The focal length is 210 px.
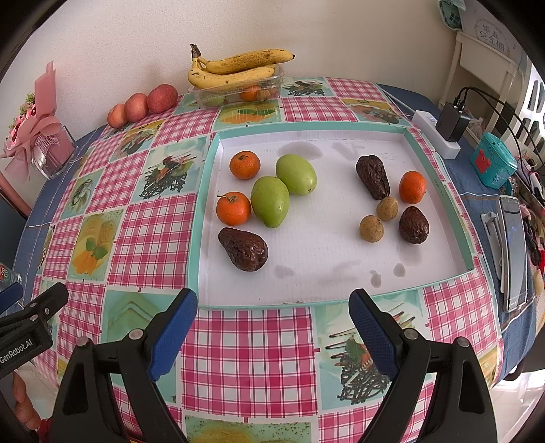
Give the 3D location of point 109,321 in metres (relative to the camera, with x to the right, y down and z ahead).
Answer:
(-0.193, 0.104, 0.178)

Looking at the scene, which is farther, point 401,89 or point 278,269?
point 401,89

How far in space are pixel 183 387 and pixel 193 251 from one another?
13.5 cm

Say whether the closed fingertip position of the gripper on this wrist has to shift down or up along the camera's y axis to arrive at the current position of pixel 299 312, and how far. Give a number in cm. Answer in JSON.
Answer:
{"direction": "down", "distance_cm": 3.4}

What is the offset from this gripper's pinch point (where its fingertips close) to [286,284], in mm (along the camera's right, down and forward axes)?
(13, 10, 62)

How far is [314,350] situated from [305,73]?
57.2 centimetres

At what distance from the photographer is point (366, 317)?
0.085 metres

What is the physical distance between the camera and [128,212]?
0.255 m

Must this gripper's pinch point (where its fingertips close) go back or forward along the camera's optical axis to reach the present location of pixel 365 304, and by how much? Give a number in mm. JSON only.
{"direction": "back", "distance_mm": 41}

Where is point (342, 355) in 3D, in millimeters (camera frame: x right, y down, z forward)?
(63, 107, 155)

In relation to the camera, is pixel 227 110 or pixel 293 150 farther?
pixel 227 110

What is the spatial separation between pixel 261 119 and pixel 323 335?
325mm

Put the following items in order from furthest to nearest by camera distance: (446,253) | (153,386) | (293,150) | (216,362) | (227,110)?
(227,110), (293,150), (446,253), (216,362), (153,386)

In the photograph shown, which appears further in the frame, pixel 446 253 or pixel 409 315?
pixel 446 253

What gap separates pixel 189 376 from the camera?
0.499ft

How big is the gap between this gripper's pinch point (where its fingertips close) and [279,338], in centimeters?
6.8

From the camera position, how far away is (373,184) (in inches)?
8.30

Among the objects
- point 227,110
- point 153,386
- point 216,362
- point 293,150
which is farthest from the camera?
point 227,110

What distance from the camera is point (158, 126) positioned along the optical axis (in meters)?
0.354

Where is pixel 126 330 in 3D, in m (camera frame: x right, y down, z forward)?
(-0.163, 0.107, 0.174)

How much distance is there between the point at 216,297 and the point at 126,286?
12.1cm

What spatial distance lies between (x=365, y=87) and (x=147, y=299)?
0.598 metres

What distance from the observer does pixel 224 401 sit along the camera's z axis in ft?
0.457

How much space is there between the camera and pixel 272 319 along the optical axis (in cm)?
17.7

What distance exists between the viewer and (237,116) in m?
0.328

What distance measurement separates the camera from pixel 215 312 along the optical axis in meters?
0.185

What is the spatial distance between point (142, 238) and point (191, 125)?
0.758 feet
